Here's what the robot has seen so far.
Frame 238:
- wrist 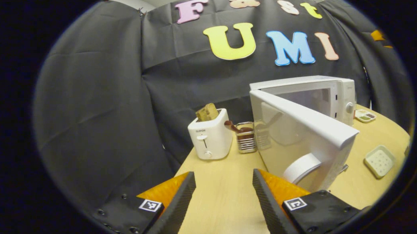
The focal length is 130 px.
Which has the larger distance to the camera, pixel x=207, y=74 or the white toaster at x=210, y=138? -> pixel x=207, y=74
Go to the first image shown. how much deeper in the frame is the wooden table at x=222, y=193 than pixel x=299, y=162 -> about 7.8 in
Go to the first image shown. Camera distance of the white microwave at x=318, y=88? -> about 12.5 in
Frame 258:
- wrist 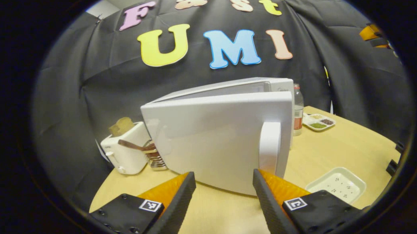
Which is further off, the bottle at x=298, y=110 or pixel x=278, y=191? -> the bottle at x=298, y=110
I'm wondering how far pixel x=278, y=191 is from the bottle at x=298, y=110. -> about 17.2 in
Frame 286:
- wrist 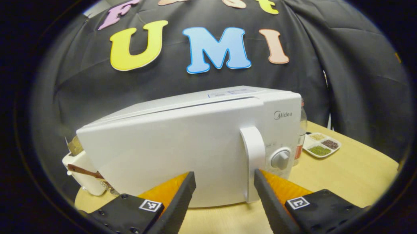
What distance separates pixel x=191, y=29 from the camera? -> about 21.4 in
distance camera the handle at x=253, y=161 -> about 5.3 in
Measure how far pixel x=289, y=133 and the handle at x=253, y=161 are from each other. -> about 3.6 in
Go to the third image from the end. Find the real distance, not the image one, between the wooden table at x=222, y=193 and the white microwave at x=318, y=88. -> about 20.3 in
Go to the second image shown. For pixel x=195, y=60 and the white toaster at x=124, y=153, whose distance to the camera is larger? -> pixel x=195, y=60
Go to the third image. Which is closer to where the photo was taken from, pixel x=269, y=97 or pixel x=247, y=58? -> pixel x=269, y=97
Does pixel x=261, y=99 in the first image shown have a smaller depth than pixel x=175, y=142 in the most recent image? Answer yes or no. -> no
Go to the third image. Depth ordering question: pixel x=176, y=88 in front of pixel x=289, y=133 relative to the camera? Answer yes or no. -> no
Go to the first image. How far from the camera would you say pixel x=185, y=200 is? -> about 3.7 in
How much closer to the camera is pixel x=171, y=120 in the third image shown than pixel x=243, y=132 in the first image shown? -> 12.9 in
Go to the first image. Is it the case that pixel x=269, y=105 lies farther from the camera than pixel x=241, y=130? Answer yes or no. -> no
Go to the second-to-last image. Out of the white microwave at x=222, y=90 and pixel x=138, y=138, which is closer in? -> the white microwave at x=222, y=90
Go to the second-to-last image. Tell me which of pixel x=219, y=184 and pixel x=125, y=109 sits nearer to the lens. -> pixel x=219, y=184
